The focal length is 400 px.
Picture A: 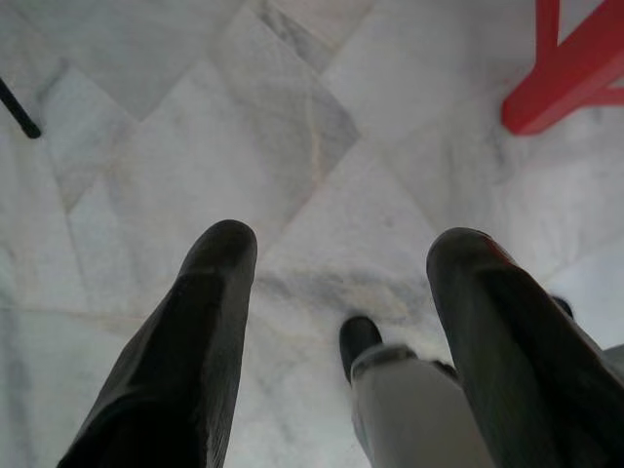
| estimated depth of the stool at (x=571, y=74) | 0.511 meters |
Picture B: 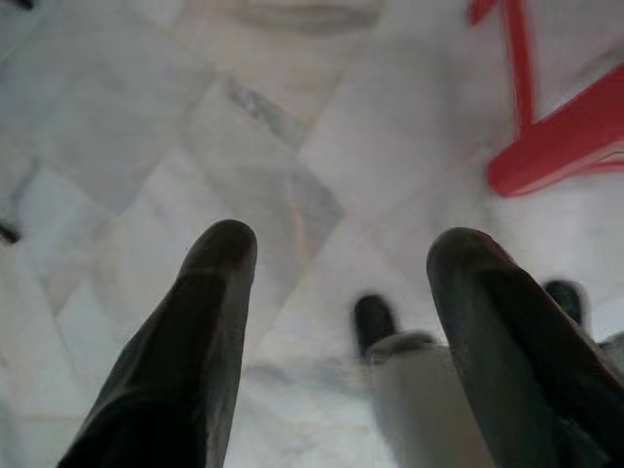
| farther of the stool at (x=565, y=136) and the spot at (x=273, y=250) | the spot at (x=273, y=250) |
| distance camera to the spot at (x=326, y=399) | 0.664 meters |
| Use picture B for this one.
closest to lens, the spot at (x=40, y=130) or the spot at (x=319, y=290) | the spot at (x=319, y=290) |
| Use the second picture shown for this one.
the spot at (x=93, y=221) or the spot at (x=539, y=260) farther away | the spot at (x=93, y=221) |
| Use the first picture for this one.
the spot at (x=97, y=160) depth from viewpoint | 0.738 meters |
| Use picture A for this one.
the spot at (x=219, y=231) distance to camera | 0.098 meters |
